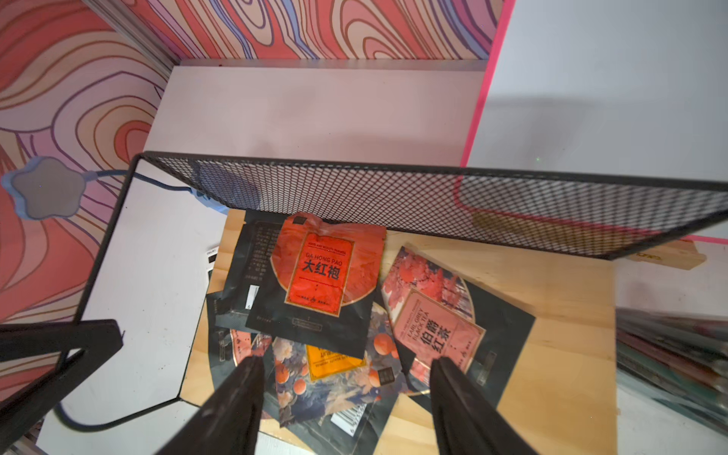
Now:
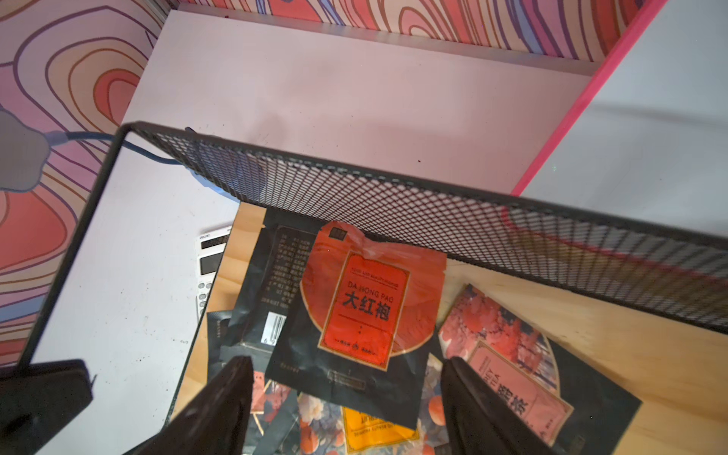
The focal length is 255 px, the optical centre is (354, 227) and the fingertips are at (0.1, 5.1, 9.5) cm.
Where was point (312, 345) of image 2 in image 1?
[280, 302]
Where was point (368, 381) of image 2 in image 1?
[324, 324]
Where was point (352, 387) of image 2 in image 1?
[312, 329]
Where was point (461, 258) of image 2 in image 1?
[398, 229]
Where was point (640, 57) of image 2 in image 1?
[512, 52]
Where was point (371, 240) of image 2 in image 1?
[327, 223]
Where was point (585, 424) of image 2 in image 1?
[495, 341]
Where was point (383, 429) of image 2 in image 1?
[338, 361]
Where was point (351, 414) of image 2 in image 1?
[313, 351]
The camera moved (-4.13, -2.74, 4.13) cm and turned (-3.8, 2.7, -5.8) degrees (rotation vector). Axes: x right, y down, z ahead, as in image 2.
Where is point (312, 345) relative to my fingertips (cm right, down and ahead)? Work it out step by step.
Match in image 1: (280, 302)
Lens distortion: small
Without the rotation = (280, 302) rotated by (3.8, -2.7, 5.8) degrees = (262, 277)
Parallax in y = 277 − 345 = -68 px
Pixels from centre = 277 − 227 = 50 px
Depth = (focal length × move down − pixels from centre × move ahead) / parallax = (255 × (-2.74) − 50 × 4.13) / (-68) = (-698.7 − 206.5) / (-68) = -905.2 / (-68) = 13.3 cm
Right of the camera ≈ -2.2 cm
Down from the camera ≈ 5.8 cm
Offset = (right, down, depth) − fingertips = (-2.2, 5.8, 13.3) − (0.1, 5.1, 9.5) = (-2.3, 0.7, 3.8) cm
Between the fingers? no
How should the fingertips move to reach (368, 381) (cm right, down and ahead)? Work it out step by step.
Match in image 1: (324, 324)
Lens distortion: small
Without the rotation = (324, 324) rotated by (3.8, -2.7, 5.8) degrees = (304, 302)
Parallax in y = 302 − 381 = -79 px
Pixels from centre = 302 − 227 = 75 px
Depth = (focal length × move down − pixels from centre × move ahead) / parallax = (255 × (-2.74) − 75 × 4.13) / (-79) = (-698.7 − 309.75) / (-79) = -1008.45 / (-79) = 12.8 cm
Right of the camera ≈ 0.7 cm
Down from the camera ≈ 7.2 cm
Offset = (right, down, depth) − fingertips = (0.7, 7.2, 12.8) − (0.1, 5.1, 9.5) = (0.6, 2.1, 3.3) cm
Between the fingers? no
